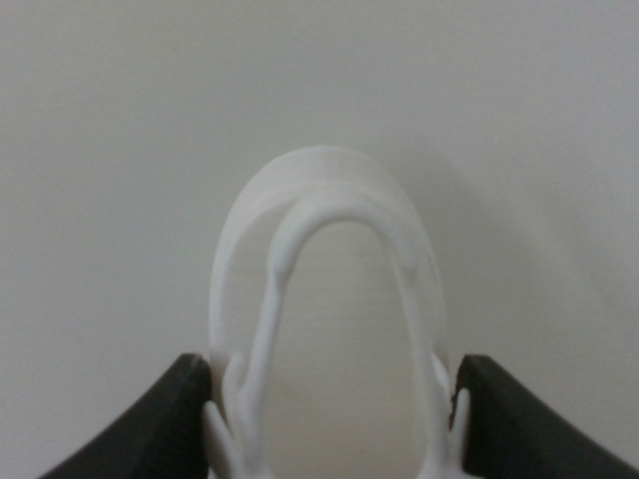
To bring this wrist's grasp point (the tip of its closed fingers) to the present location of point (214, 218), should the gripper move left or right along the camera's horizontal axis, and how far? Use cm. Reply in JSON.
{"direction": "left", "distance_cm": 2.5}

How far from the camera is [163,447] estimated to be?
0.265ft

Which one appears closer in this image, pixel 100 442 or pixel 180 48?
pixel 100 442

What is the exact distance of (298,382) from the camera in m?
0.13

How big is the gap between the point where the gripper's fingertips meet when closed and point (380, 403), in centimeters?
2.2

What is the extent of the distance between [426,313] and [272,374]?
3.8 centimetres

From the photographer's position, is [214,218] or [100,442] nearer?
[100,442]

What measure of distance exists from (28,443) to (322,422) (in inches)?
2.52

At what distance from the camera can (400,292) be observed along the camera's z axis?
5.41 inches

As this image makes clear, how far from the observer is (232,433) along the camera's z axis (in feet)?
0.41

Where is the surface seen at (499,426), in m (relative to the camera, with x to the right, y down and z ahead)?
(0.028, 0.029, 0.096)

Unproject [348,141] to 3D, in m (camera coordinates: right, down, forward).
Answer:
(0.006, -0.022, 0.137)

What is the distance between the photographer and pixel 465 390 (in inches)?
4.34

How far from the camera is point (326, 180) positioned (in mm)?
136

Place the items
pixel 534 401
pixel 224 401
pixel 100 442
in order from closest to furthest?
pixel 100 442 → pixel 534 401 → pixel 224 401

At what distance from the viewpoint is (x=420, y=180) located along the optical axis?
13.9 centimetres

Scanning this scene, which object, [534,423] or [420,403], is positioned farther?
[420,403]

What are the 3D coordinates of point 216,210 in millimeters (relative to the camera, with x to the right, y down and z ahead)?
(-23, -6, 133)

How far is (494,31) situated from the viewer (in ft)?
0.47

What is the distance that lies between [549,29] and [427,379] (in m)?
0.09

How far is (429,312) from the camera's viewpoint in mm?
139

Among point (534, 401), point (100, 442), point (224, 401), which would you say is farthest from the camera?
point (224, 401)

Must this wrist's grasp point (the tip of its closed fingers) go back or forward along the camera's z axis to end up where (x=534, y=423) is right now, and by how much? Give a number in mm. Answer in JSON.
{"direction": "back", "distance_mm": 27}

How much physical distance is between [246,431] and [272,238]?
4.2 centimetres

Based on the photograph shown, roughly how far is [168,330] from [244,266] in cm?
2.2

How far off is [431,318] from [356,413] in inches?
1.08

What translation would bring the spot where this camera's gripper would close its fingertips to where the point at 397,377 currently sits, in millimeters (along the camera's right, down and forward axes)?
(16, -2, 18)
